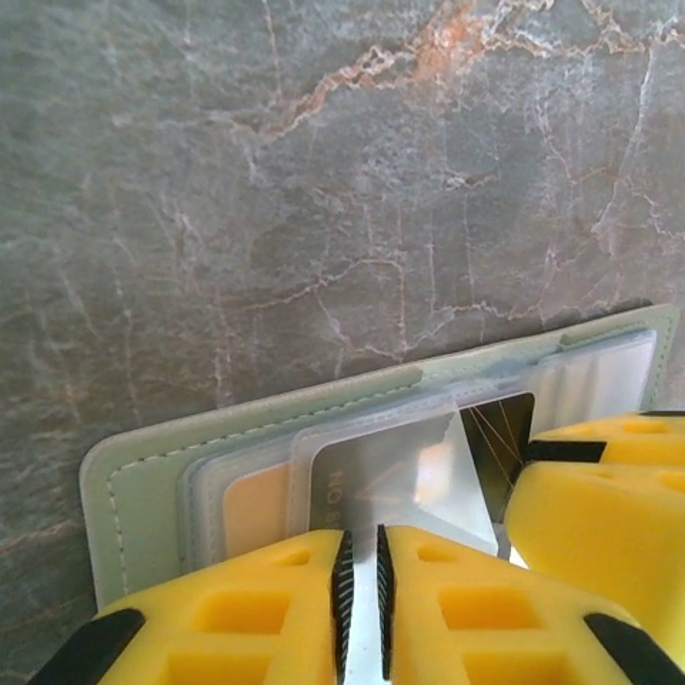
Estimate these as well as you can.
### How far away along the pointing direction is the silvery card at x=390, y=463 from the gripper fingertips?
Approx. 1.4 cm.

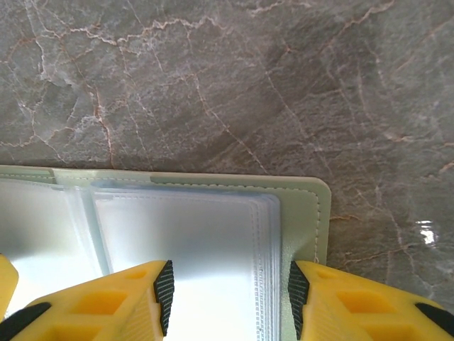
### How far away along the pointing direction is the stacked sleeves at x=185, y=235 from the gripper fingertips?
Approx. 0.9 cm.

